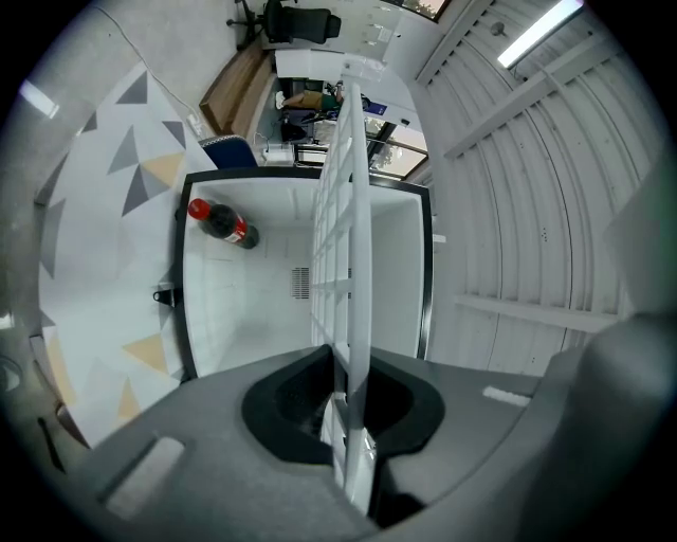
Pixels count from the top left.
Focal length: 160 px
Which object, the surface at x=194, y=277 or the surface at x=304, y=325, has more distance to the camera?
The surface at x=304, y=325.

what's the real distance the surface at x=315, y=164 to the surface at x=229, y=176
~227.4 in.

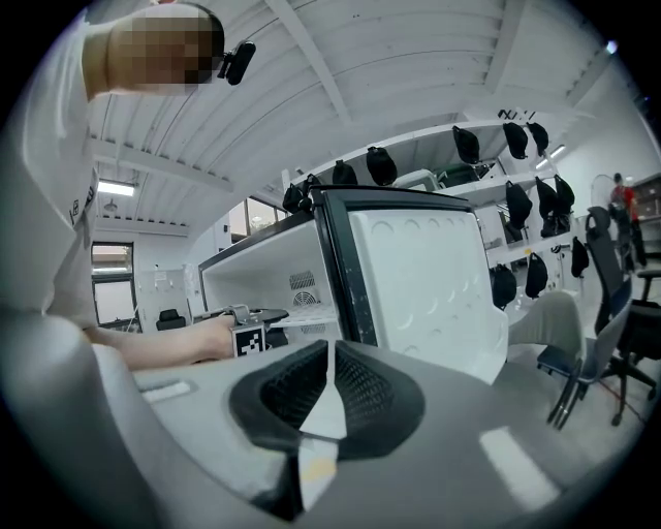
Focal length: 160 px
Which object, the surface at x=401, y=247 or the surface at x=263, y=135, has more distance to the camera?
The surface at x=263, y=135.

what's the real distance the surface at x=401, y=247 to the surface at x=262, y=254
~10.8 in.

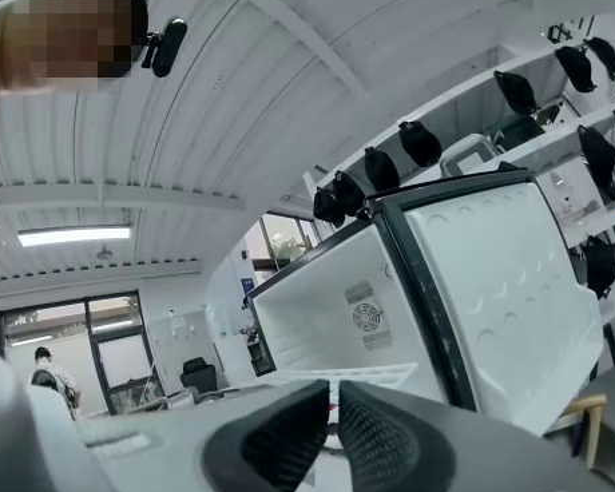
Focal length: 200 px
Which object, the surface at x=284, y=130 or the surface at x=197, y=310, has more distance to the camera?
The surface at x=197, y=310.

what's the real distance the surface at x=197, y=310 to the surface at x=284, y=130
~117.0 in.

